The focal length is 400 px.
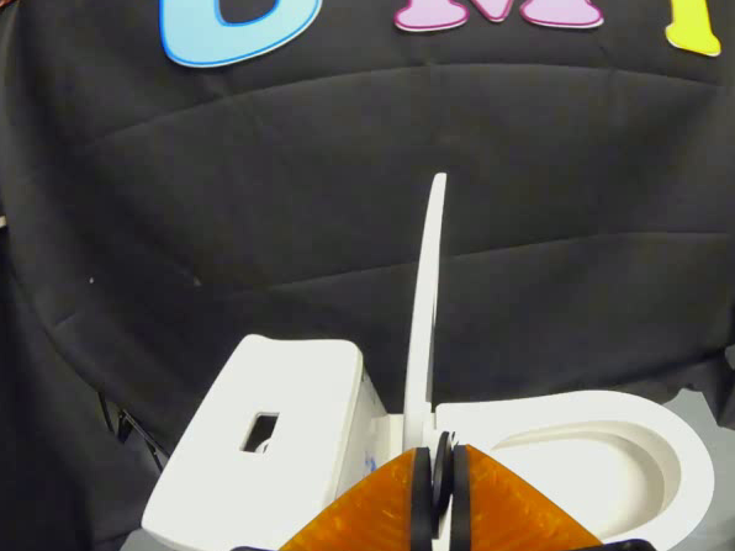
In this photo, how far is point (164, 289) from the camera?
0.770m

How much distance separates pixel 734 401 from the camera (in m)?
0.753

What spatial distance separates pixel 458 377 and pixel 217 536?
68.5cm

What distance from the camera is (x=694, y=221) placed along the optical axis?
662mm

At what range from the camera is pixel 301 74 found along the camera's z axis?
1.909ft

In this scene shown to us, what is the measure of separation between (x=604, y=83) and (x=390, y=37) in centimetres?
38.9

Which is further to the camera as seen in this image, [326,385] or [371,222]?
[371,222]

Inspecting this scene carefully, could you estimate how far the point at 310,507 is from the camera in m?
0.302

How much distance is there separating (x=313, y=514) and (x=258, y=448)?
125mm

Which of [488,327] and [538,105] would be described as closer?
[538,105]

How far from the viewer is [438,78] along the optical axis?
581 mm

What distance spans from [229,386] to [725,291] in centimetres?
112.9

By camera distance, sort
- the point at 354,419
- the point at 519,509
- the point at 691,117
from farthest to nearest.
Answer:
1. the point at 691,117
2. the point at 354,419
3. the point at 519,509

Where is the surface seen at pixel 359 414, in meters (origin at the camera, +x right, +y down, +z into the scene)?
(-0.014, 0.189, 0.457)

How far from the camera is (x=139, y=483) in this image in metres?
0.927

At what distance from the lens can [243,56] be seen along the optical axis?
0.561 metres

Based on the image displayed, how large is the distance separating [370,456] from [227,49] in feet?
2.444

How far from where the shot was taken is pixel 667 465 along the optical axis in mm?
398

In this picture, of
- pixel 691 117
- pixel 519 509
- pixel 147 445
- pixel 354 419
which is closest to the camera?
pixel 519 509

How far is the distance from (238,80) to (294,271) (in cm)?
40.6

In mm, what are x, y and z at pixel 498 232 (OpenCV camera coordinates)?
(236, -92, 702)

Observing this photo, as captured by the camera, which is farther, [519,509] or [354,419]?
[354,419]

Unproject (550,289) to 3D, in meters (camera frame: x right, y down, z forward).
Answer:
(0.367, 0.030, 0.756)
